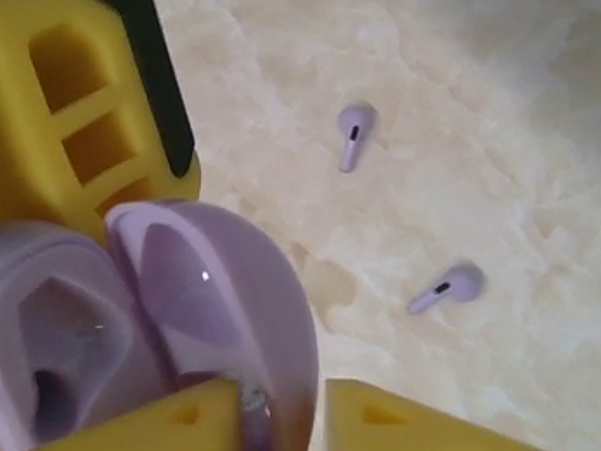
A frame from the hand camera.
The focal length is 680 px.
> Would a person carrying the lilac earbud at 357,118 over to the lilac charging case at 73,332 have to move it toward the right or the left side of the photo?
Left.
> which direction in depth does the lilac charging case at 73,332 travel to get to the lilac earbud: farther from the camera or closer to it?
Farther.
> In this photo, which way must the lilac earbud travel vertically to reach the lilac charging case at 73,332: up or down?
Down.
